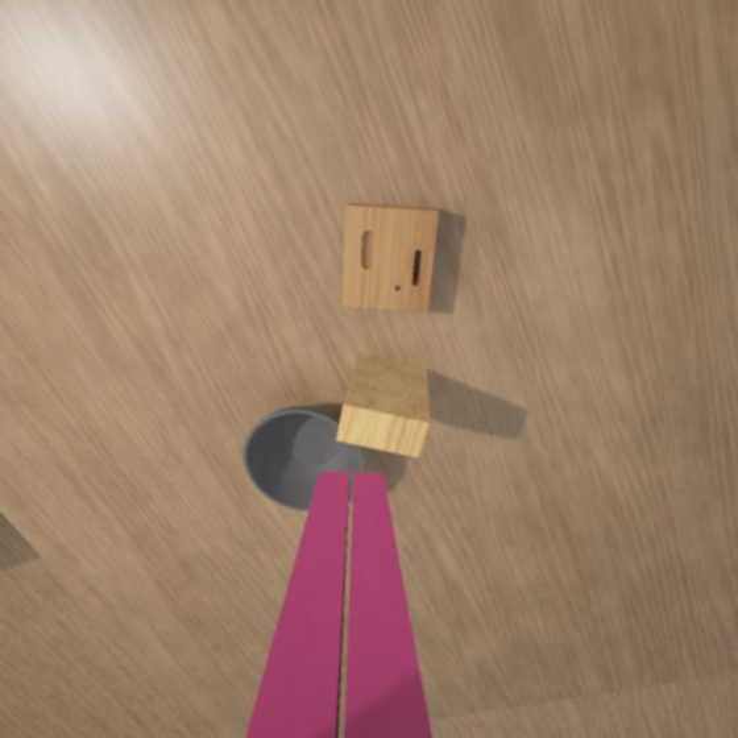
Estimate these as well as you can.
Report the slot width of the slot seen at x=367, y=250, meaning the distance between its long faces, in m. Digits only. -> 0.010
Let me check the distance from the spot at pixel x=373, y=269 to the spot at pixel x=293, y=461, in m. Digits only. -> 0.223
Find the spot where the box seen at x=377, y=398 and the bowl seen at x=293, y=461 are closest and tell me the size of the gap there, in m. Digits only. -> 0.018
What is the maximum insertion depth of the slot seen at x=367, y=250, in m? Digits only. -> 0.005
